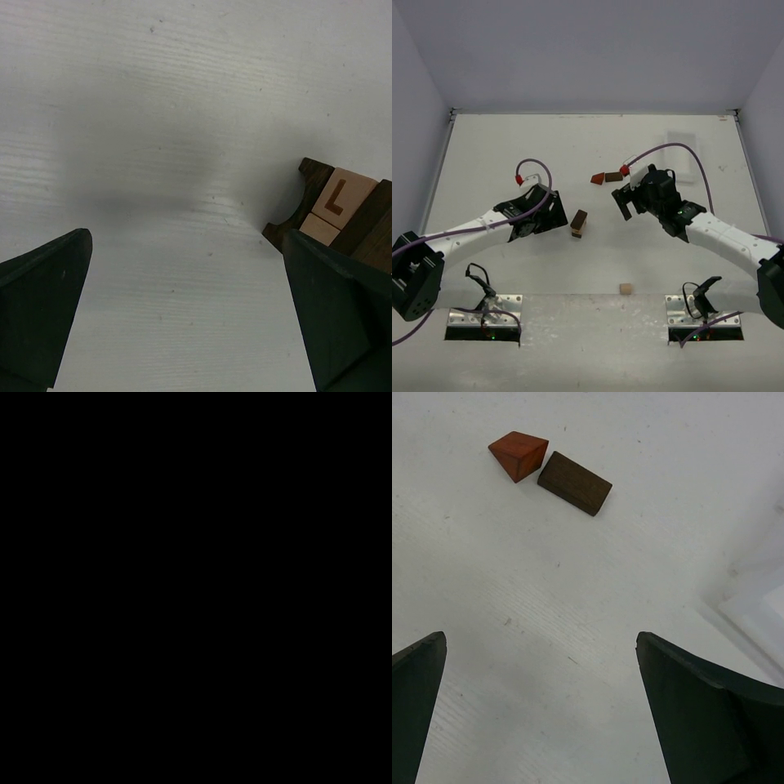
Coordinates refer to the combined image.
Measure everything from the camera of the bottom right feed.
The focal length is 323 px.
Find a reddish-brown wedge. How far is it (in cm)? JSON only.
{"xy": [518, 455], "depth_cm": 24.6}
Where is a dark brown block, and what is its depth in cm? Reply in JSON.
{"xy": [576, 482], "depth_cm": 27.5}
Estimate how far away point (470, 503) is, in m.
0.271
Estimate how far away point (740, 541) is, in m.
0.309
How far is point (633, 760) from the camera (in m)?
0.265
